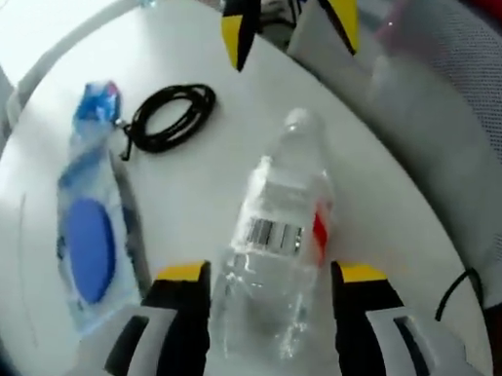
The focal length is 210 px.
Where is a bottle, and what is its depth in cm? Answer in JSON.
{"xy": [262, 298], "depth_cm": 8.9}
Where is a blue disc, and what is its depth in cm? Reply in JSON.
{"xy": [96, 225], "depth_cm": 13.9}
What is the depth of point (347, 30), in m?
0.105
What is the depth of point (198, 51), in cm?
29.8
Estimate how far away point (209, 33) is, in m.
0.340
